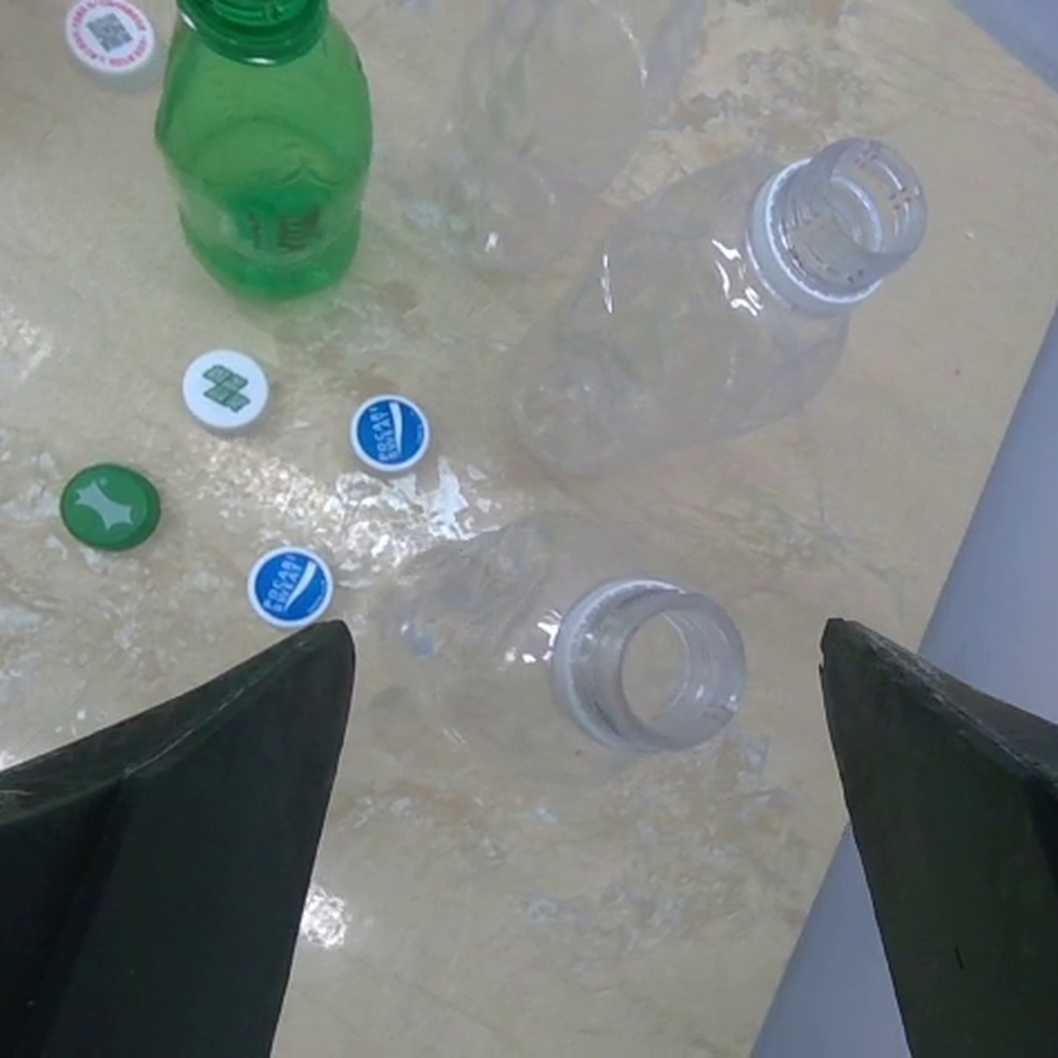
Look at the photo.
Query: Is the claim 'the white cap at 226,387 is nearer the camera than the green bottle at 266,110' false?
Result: yes
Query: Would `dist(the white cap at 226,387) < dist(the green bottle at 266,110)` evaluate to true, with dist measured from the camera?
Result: no
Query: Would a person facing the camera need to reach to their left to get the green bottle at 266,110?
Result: no
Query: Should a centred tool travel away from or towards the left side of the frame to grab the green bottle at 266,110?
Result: towards
